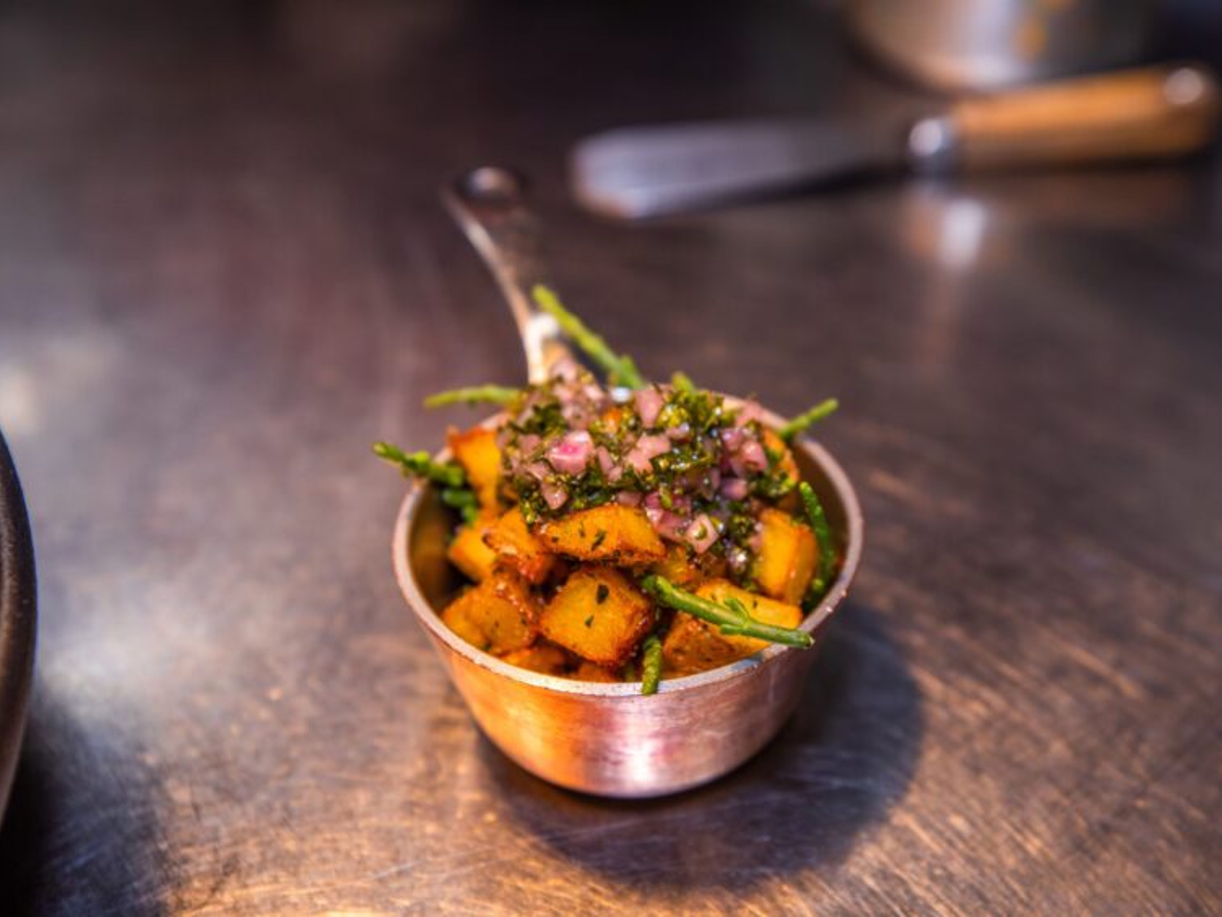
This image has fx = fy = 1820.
[INFO] estimated depth of the metal dish at [584, 709]: 32.6cm
[INFO] estimated depth of the golden brown potato cube at [710, 641]: 32.8cm
[INFO] estimated depth of the knife at [917, 147]: 60.7cm
[INFO] estimated depth of the wooden knife handle at [1078, 122]: 60.7cm
[INFO] estimated depth of pixel [982, 395]: 49.7cm
[INFO] estimated depth of pixel [171, 179]: 59.7cm
[INFO] more remote of pixel [767, 488] and pixel [511, 230]: pixel [511, 230]
[INFO] real distance the knife at [917, 147] to the golden brown potato cube at [710, 641]: 32.0cm
